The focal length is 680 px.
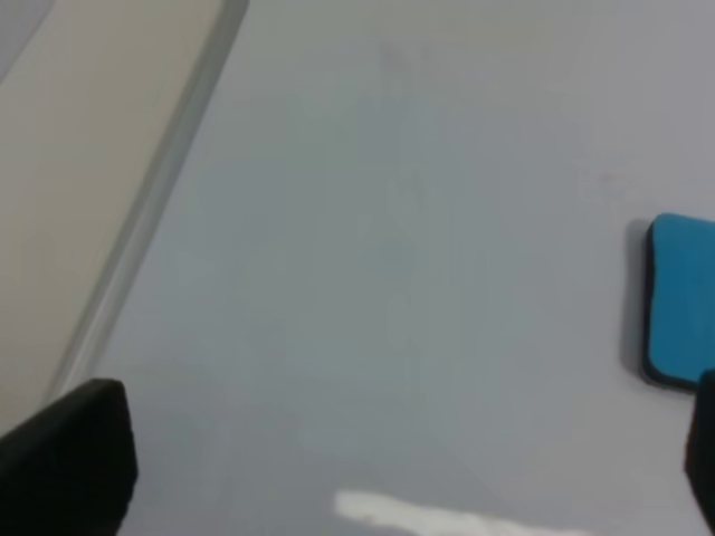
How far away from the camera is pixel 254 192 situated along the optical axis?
0.445m

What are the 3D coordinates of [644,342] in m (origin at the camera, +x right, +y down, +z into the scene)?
(0.165, 0.045, 0.394)

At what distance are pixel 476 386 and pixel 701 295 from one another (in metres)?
0.145

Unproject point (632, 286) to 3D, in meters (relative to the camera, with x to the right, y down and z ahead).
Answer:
(0.167, 0.013, 0.415)

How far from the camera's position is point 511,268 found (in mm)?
420

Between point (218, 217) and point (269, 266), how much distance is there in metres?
0.050

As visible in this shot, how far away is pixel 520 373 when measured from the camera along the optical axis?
38.9cm

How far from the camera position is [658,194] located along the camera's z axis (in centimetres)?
44.3

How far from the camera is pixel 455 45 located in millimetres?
502

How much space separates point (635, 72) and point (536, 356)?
9.17 inches

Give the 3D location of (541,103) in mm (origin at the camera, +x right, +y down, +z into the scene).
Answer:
(129, -112, 477)

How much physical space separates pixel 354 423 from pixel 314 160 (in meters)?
0.180

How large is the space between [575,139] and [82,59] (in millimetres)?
350

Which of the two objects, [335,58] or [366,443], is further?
[335,58]

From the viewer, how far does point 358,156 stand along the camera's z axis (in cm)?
45.7

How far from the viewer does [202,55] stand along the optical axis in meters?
0.500

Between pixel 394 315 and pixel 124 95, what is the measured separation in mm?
245

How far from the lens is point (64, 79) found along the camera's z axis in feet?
1.576

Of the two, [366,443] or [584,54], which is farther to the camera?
[584,54]

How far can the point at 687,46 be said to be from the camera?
50.1 centimetres
